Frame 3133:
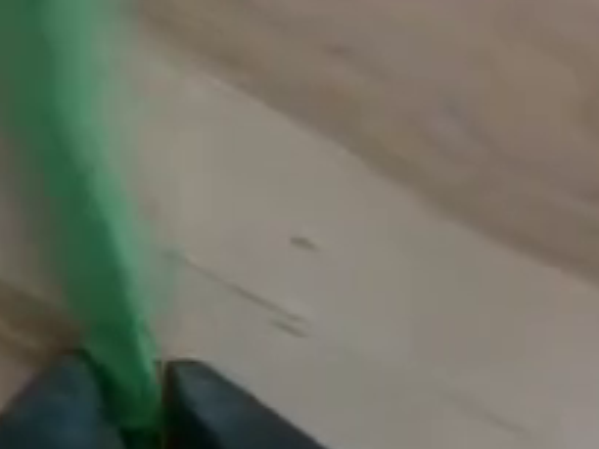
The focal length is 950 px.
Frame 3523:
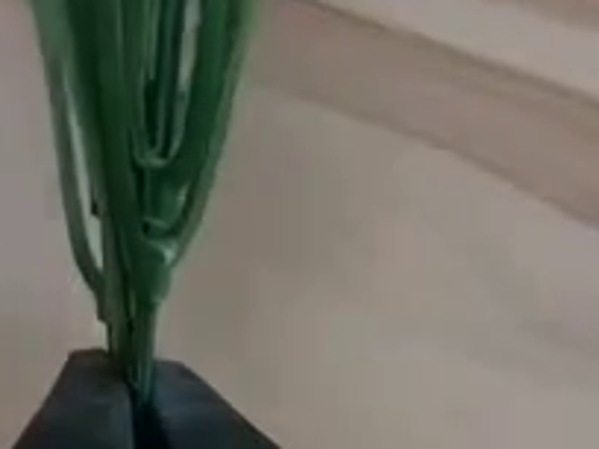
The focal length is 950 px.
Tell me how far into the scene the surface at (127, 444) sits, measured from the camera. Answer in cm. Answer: Its depth is about 8.0 centimetres.
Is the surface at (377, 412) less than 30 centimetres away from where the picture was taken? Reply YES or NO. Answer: YES
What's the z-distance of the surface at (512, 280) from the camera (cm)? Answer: Estimated at 12.5 centimetres.
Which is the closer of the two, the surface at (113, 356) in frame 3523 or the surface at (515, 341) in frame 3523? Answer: It looks like the surface at (113, 356) in frame 3523 is nearer.
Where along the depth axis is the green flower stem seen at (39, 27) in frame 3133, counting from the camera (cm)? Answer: Looks like 9.9 centimetres.
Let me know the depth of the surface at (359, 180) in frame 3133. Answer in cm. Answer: Roughly 11.3 centimetres.
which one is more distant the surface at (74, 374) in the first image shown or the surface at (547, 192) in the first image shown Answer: I'd go with the surface at (547, 192) in the first image shown.
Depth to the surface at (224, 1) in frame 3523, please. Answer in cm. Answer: Around 12.1 centimetres.
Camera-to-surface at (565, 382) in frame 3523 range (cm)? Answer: Estimated at 12.6 centimetres.
